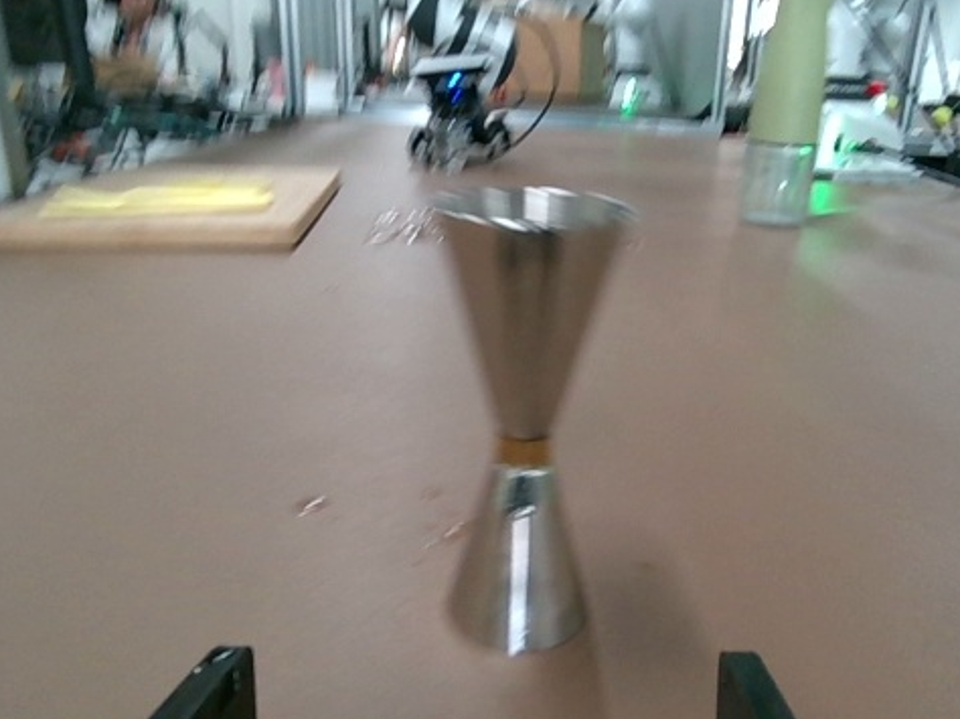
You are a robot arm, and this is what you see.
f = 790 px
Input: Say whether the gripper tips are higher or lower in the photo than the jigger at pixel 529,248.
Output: lower
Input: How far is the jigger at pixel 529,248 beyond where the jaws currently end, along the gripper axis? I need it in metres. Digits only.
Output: 0.02
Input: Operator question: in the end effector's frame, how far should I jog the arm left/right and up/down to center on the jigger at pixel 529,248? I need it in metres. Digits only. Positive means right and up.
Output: (0.01, 0.09)
